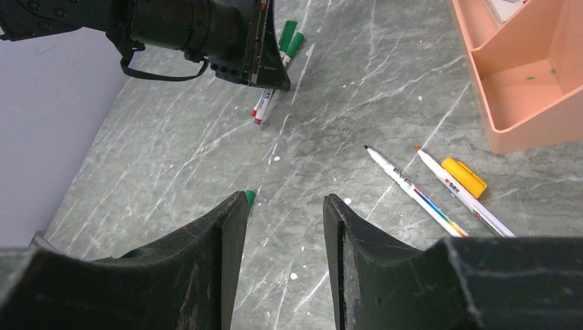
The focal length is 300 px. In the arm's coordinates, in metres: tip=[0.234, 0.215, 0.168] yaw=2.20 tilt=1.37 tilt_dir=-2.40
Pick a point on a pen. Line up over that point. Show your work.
Pen: at (450, 226)
Spot straight below the gripper: (377, 252)
Error right in the image ≈ 0.066 m
Error up in the image ≈ 0.014 m
Image right, in the arm's axes = (cos(yaw), sin(yaw)) = (cos(2.20), sin(2.20)) = (-0.589, 0.808)
Image up, in the arm's axes = (-sin(yaw), cos(yaw)) = (-0.808, -0.589)
Move = error right × image right + error up × image up = 0.066 × (-0.589, 0.808) + 0.014 × (-0.808, -0.589) = (-0.050, 0.045) m
Target = tip + move = (0.234, 0.215) + (-0.050, 0.045) = (0.184, 0.260) m
Distance to move = √((-0.050)² + 0.045²) = 0.067 m
Lined up before the move (within 0.02 m)? 0.067 ≥ 0.02, so no
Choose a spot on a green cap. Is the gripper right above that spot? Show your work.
Green cap: at (298, 38)
Spot straight below the gripper: (377, 252)
Error right in the image ≈ -0.071 m
Error up in the image ≈ 0.303 m
Image right, in the arm's axes = (cos(yaw), sin(yaw)) = (cos(2.20), sin(2.20)) = (-0.589, 0.808)
Image up, in the arm's axes = (-sin(yaw), cos(yaw)) = (-0.808, -0.589)
Move = error right × image right + error up × image up = -0.071 × (-0.589, 0.808) + 0.303 × (-0.808, -0.589) = (-0.203, -0.236) m
Target = tip + move = (0.234, 0.215) + (-0.203, -0.236) = (0.031, -0.021) m
Distance to move = √((-0.203)² + (-0.236)²) = 0.311 m
Lined up (within 0.02 m)? 0.311 ≥ 0.02, so no
